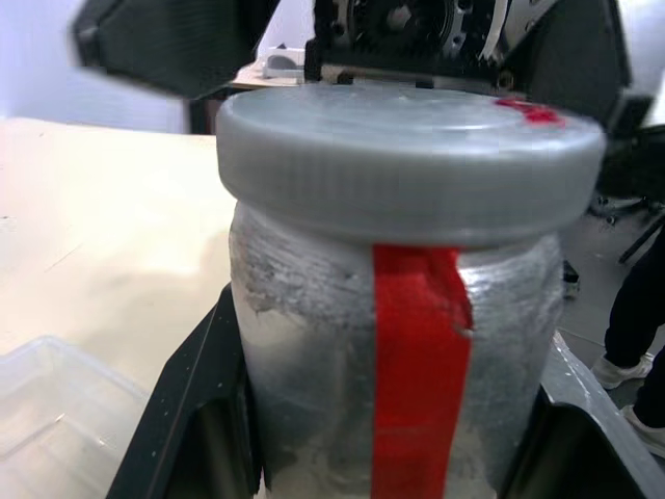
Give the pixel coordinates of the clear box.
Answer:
[56,399]

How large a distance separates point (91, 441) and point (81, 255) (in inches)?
8.01

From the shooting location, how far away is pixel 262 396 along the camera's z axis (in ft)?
0.20

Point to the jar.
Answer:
(394, 352)

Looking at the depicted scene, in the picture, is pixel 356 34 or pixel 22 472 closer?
pixel 356 34

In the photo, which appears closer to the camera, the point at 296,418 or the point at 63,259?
the point at 296,418

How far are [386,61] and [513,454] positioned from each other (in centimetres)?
10.4

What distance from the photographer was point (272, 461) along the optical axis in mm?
65

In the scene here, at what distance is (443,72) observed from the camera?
0.12 meters

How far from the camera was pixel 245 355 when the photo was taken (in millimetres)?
63

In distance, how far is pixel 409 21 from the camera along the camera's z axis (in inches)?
4.46

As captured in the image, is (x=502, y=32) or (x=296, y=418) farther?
(x=502, y=32)

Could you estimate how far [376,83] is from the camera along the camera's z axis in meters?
0.12

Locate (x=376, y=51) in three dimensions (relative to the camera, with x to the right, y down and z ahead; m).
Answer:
(0.013, -0.058, 0.119)

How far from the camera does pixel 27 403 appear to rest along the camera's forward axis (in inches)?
8.55

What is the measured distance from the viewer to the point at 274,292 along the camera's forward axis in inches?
2.26

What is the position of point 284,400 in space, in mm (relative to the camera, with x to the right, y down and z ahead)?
(-7, 22, 59)

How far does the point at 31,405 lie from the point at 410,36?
0.833 feet

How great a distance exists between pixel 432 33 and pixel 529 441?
0.338 feet
